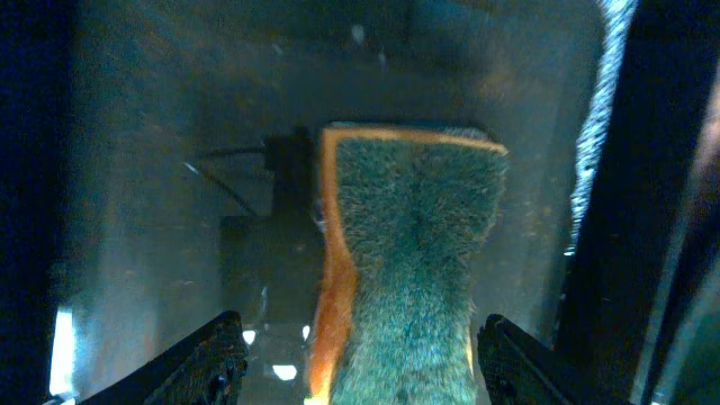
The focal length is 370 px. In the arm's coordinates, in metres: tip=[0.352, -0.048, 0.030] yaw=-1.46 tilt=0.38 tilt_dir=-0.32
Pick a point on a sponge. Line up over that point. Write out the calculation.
Sponge: pixel (411, 259)
Going straight down, the gripper lands at: (353, 314)
Gap right in the image ≈ 0.017 m
Gap up in the image ≈ 0.016 m
Image right, in the arm's axes = (cos(yaw), sin(yaw)) = (cos(-1.46), sin(-1.46)) = (0.111, -0.994)
Image up, in the arm's axes = (-sin(yaw), cos(yaw)) = (0.994, 0.111)
Move = gap right × image right + gap up × image up = 0.017 × (0.111, -0.994) + 0.016 × (0.994, 0.111) = (0.018, -0.015) m
New position = tip + move = (0.352, -0.048) + (0.018, -0.015) = (0.370, -0.063) m
Distance to move = √(0.018² + (-0.015)²) = 0.023 m
Lined up to begin with (within 0.02 m)? 0.023 ≥ 0.02, so no
